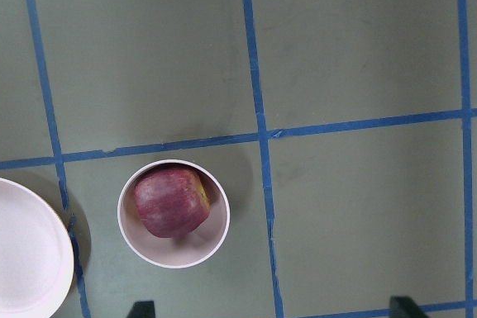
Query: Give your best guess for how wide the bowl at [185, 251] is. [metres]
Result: approx. 0.119 metres
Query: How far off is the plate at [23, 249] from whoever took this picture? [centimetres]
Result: approx. 46.4 centimetres
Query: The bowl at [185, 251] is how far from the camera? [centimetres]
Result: approx. 43.7 centimetres
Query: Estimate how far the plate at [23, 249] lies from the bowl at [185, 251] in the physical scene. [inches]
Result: approx. 8.0 inches
